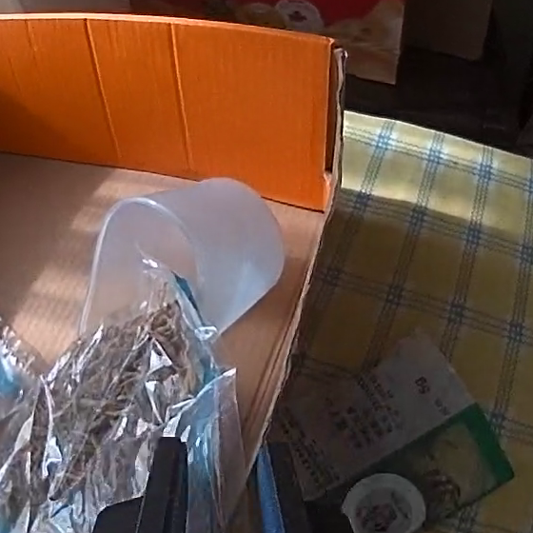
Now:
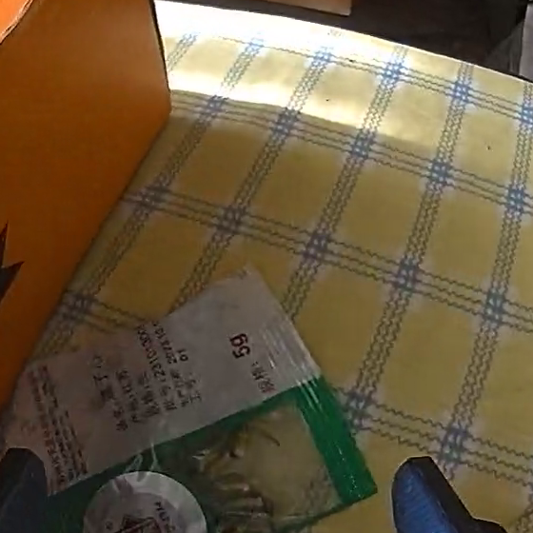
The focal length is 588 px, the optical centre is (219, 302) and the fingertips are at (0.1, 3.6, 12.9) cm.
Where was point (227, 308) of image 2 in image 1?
[408, 360]
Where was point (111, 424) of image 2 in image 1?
[350, 445]
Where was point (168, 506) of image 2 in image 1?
[399, 495]
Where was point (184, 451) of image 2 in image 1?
[403, 458]
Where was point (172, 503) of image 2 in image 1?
[401, 493]
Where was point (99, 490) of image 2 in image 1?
[351, 490]
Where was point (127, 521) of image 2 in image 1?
[372, 508]
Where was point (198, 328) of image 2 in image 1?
[394, 375]
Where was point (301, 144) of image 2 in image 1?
[431, 234]
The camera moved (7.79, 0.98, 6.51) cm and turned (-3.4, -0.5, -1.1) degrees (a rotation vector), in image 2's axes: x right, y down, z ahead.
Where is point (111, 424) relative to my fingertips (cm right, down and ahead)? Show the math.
Match in image 1: (350, 445)
Lens distortion: small
Without the rotation = (350, 445) rotated by (3.4, 0.5, 1.1) degrees = (351, 411)
Parallax in x = 351 - 111 = 240 px
Pixels from centre = 351 - 219 = 132 px
Depth = (focal length · move right - pixels from centre · move ahead) / parallax = (588 · 7.79 - 132 · 6.51) / 240 = (4580.52 - 859.32) / 240 = 3721.2 / 240 = 15.5 cm
Right of the camera = (x - centre x) · depth / focal length = (111 - 219) · 15.5 / 588 = -2.8 cm
Down from the camera = (y - centre y) · depth / focal length = (424 - 302) · 15.5 / 588 = 3.2 cm
From the fingertips = (right, down, depth) - fingertips = (-2.8, 3.2, 15.5) - (0.1, 3.6, 12.9) = (-2.9, -0.4, 2.6) cm
If I closed now, would that point be between the fingertips? no
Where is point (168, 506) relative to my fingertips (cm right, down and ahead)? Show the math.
Match in image 1: (399, 495)
Lens distortion: too large to triangulate
Depth by eye ≈ 13.7 cm
Right of the camera ≈ -1.2 cm
Down from the camera ≈ 5.0 cm
From the fingertips = (right, down, depth) - fingertips = (-1.2, 5.0, 13.7) - (0.1, 3.6, 12.9) = (-1.3, 1.4, 0.8) cm
If I closed now, would that point be between the fingertips? maybe
